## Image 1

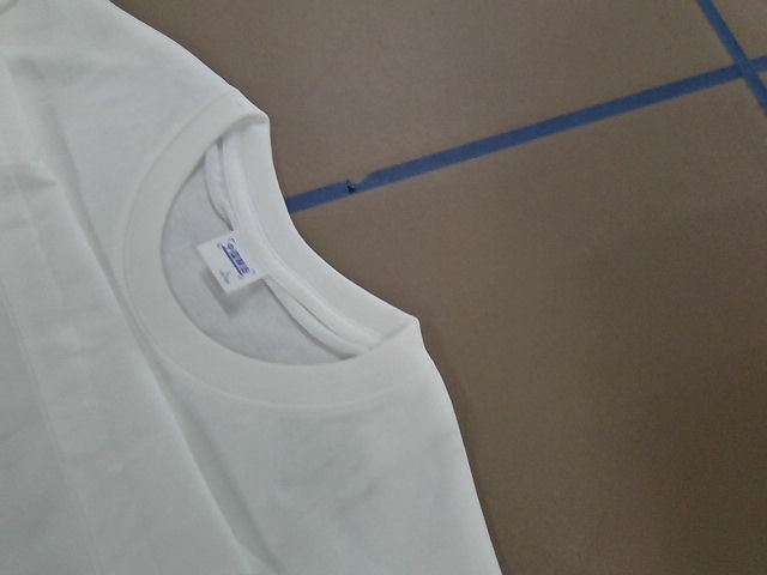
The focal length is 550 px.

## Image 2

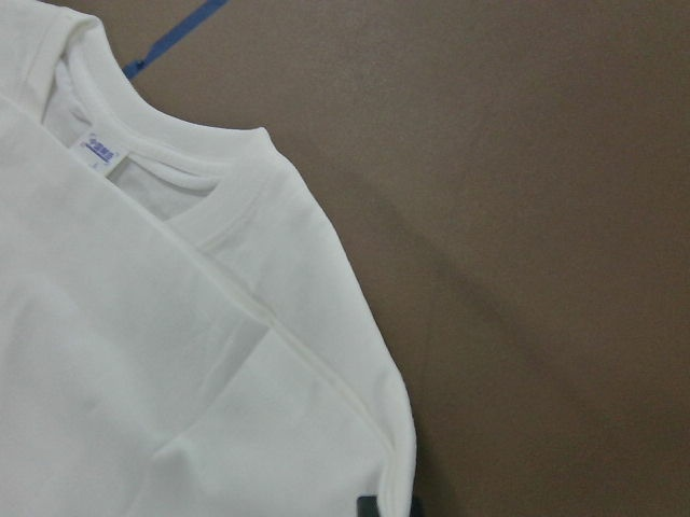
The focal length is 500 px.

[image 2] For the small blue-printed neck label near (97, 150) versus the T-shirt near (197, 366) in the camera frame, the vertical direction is up.
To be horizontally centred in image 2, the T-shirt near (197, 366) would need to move right.
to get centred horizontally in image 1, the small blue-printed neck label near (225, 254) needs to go right.
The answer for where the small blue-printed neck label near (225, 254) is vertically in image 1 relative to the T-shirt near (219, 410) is up.
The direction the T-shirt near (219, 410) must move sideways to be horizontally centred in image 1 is right.
